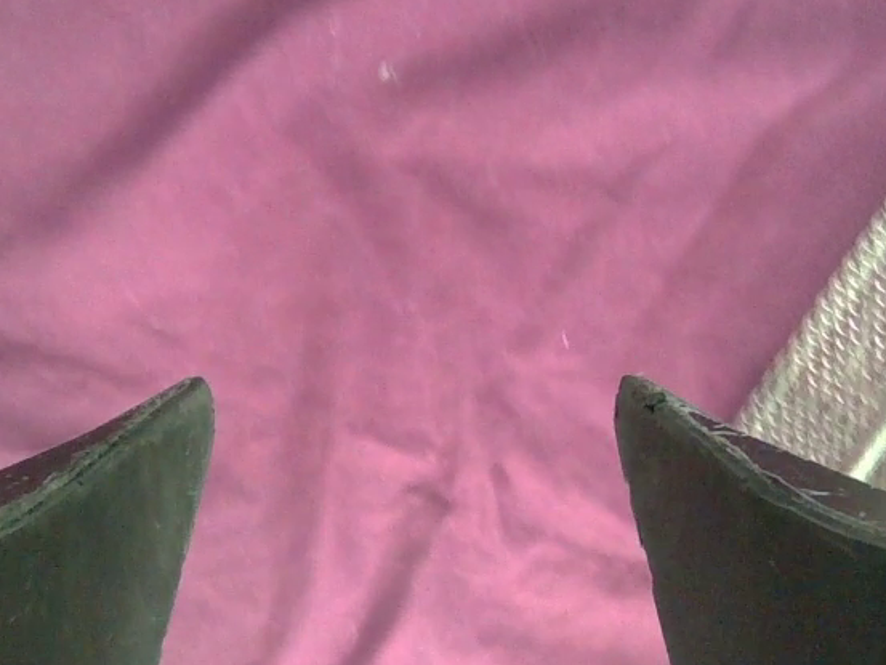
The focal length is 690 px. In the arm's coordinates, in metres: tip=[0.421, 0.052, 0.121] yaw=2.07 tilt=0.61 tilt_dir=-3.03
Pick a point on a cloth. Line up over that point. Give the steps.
Cloth: pixel (409, 175)
Going straight down, the gripper lands at: (341, 272)
Gap right in the image ≈ 0.025 m
Gap up in the image ≈ 0.033 m
Image right, in the arm's axes = (cos(yaw), sin(yaw)) = (cos(2.07), sin(2.07)) = (-0.479, 0.878)
Image up, in the arm's axes = (-sin(yaw), cos(yaw)) = (-0.878, -0.479)
Move = gap right · image right + gap up · image up = 0.025 · (-0.479, 0.878) + 0.033 · (-0.878, -0.479) = (-0.041, 0.006) m
Target = tip + move = (0.421, 0.052) + (-0.041, 0.006) = (0.380, 0.058) m
Distance to move = √((-0.041)² + 0.006²) = 0.041 m
Lined up before the move (within 0.02 m)? 0.041 ≥ 0.02, so no
